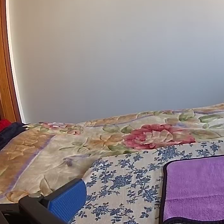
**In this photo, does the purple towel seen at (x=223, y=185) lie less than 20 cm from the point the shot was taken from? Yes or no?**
No

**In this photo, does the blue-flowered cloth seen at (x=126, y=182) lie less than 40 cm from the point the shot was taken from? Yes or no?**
No

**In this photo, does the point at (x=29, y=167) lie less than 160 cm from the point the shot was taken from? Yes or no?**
Yes

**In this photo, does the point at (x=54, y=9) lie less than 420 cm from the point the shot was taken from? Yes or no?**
Yes

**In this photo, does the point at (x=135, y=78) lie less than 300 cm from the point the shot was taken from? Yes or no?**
Yes

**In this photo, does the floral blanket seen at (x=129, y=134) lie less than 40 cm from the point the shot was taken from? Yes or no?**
No

